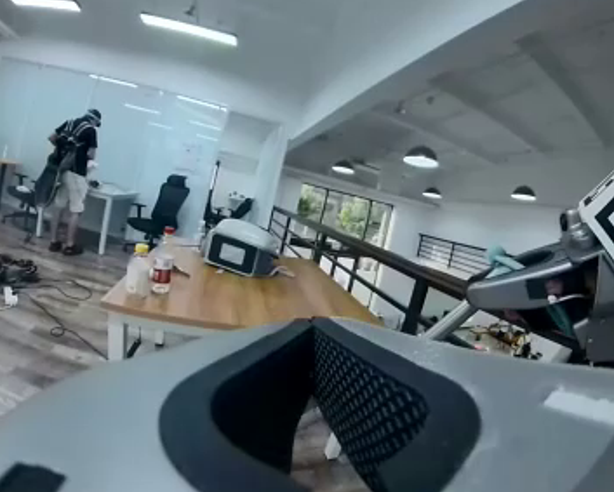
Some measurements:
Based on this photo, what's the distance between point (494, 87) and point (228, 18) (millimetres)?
4404 mm
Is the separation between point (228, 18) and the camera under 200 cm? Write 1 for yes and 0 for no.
0
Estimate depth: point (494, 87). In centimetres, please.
317.1 cm
